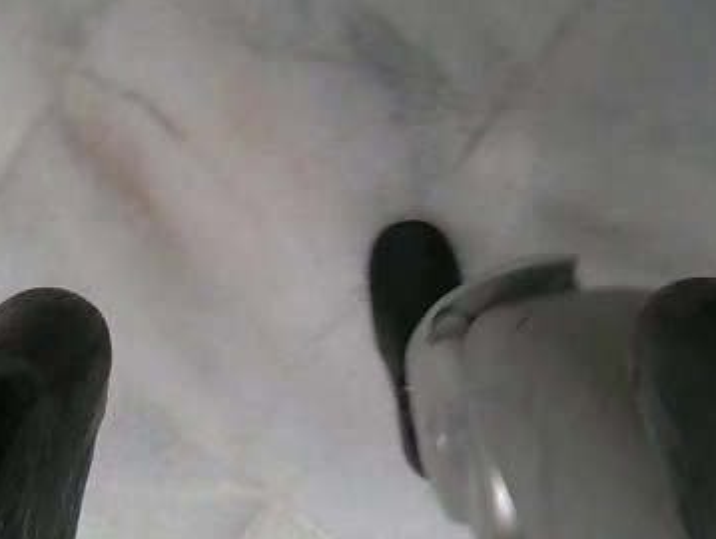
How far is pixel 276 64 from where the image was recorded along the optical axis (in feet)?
1.844

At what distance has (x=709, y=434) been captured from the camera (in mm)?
85

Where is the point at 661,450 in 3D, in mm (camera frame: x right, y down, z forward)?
(36, 22, 98)

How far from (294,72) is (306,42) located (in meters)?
0.022

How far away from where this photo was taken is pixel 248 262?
577 mm

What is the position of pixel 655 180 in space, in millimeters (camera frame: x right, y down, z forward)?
(203, -61, 567)

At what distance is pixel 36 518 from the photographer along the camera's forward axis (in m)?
0.070

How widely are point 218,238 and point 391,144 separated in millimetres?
139

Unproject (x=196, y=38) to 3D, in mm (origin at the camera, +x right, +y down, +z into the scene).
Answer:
(-113, -160, 560)

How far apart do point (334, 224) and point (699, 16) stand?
282 mm

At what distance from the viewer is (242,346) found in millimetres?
583

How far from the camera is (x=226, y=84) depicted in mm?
563

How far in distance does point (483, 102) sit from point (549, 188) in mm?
75

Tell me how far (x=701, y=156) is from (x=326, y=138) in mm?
257

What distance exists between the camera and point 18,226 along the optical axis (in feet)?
1.885

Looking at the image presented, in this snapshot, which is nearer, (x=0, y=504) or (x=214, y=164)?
(x=0, y=504)

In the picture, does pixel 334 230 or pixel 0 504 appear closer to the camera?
pixel 0 504

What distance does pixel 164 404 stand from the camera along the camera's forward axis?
58.8 cm

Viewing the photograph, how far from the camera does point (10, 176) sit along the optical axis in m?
0.570

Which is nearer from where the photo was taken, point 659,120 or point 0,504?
point 0,504

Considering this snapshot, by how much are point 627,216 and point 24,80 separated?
433 millimetres
